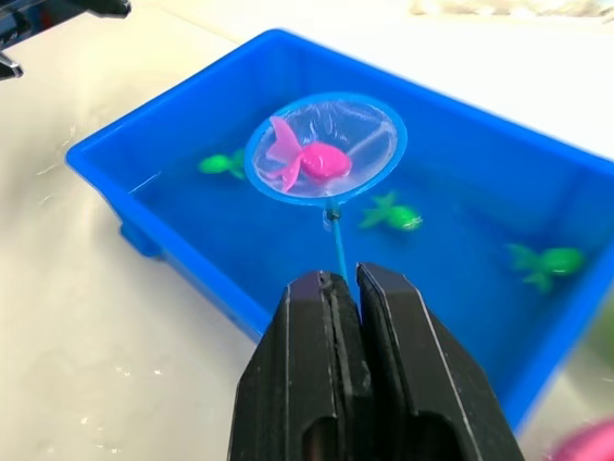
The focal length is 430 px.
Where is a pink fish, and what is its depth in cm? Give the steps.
Location: (312, 161)
Edge pixels: (284, 191), (311, 142)
Span in pixels = √((311 - 284)² + (191 - 142)²) = 56 px
Real span ≈ 2.7 cm
Distance = focal length · real span / span in pixels = 430 · 2.7 / 56 = 20.7 cm
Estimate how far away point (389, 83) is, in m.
0.288
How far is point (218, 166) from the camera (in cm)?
33.4
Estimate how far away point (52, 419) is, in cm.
24.7
